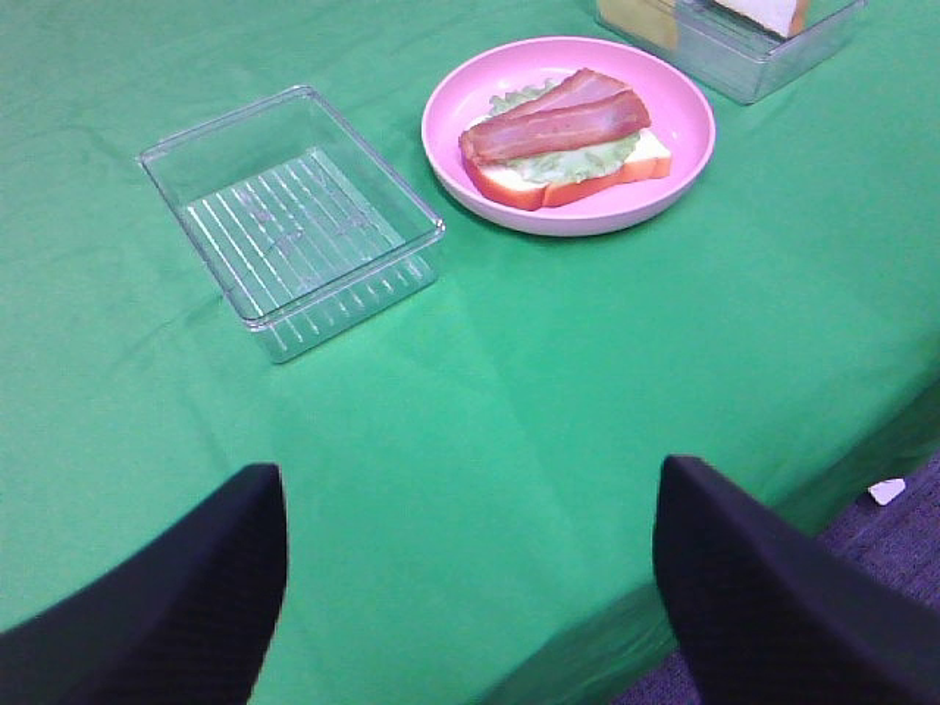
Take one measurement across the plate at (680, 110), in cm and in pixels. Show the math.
Physical span ≈ 20.7 cm
Edges: (422, 136), (714, 136)
Span in the image = 714 - 422 = 292 px
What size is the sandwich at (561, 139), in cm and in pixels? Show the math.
Physical span ≈ 13.6 cm
Edges: (464, 166), (648, 116)
Span in the image = √((648 - 464)² + (166 - 116)²) = 191 px
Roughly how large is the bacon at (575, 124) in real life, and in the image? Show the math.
Physical span ≈ 13.6 cm
Edges: (460, 147), (646, 110)
Span in the image = √((646 - 460)² + (147 - 110)²) = 190 px
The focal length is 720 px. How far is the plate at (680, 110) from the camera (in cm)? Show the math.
Depth = focal length · physical span / span in the image = 720 · 20.7 / 292 = 51.0 cm
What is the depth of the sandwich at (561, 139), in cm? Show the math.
Depth = focal length · physical span / span in the image = 720 · 13.6 / 191 = 51.3 cm
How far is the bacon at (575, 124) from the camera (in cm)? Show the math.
Depth = focal length · physical span / span in the image = 720 · 13.6 / 190 = 51.5 cm
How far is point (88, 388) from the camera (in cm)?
43.7
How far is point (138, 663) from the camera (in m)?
0.070
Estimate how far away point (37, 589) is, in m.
0.363
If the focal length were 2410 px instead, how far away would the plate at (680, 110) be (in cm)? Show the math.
Depth = focal length · physical span / span in the image = 2410 · 20.7 / 292 = 170.8 cm
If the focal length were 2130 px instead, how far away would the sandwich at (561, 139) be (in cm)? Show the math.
Depth = focal length · physical span / span in the image = 2130 · 13.6 / 191 = 151.7 cm
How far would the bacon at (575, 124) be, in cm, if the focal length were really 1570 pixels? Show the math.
Depth = focal length · physical span / span in the image = 1570 · 13.6 / 190 = 112.4 cm
